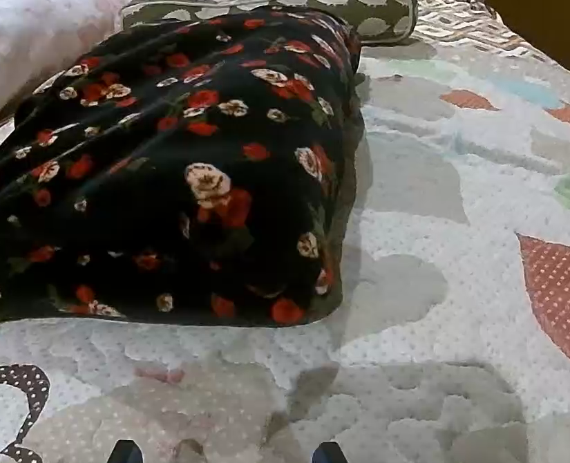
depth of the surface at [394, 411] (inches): 5.5
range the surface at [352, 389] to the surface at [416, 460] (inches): 1.4
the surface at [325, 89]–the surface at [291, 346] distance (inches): 5.0
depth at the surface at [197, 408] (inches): 5.7
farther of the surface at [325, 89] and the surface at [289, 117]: surface at [325, 89]
